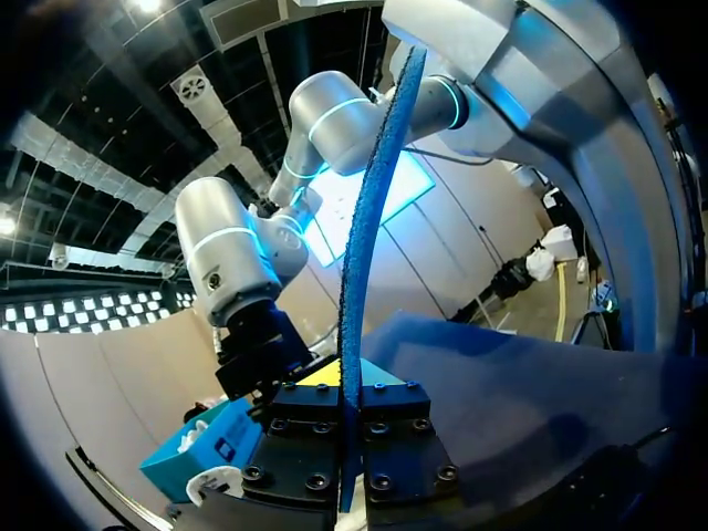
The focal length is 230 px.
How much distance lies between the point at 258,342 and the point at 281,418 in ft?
0.55

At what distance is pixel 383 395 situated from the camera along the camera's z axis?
3.08 inches

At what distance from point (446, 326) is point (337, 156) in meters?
0.47

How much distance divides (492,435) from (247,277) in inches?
12.79

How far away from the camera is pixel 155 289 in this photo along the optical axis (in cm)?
486.9

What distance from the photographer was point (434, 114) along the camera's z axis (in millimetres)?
331

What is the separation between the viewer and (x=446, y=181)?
2.13 meters

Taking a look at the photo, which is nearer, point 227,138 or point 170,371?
point 170,371

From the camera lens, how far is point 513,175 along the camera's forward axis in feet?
6.69

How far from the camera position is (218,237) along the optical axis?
22.5 cm

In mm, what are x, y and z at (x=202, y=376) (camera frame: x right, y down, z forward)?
(-1682, 1194, 2052)

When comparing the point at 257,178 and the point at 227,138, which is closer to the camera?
the point at 227,138

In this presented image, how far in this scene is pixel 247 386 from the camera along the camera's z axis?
205 millimetres

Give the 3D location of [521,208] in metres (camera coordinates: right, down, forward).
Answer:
(1.896, -0.698, 2.048)

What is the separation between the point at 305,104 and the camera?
0.30 metres

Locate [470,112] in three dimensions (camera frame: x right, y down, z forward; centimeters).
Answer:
(23.7, -31.7, 34.3)

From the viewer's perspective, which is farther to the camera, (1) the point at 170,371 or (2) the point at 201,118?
(2) the point at 201,118

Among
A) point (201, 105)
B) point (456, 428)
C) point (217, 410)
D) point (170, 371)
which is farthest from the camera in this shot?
point (201, 105)

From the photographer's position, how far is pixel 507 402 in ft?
0.69

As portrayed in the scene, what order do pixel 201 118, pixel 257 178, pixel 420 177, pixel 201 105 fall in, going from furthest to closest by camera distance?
pixel 257 178
pixel 201 118
pixel 201 105
pixel 420 177

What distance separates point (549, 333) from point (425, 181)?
4.318ft

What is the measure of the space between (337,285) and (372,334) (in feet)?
4.38

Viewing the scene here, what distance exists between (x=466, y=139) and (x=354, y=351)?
518mm
